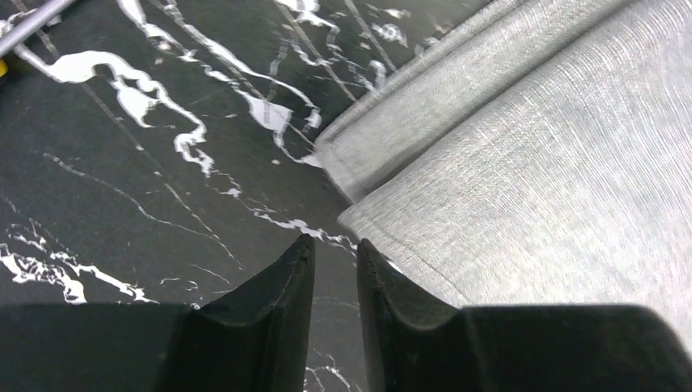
Question: does the cloth @ (515, 34) fall within 50mm of gripper tips
Return a boolean.
Answer: false

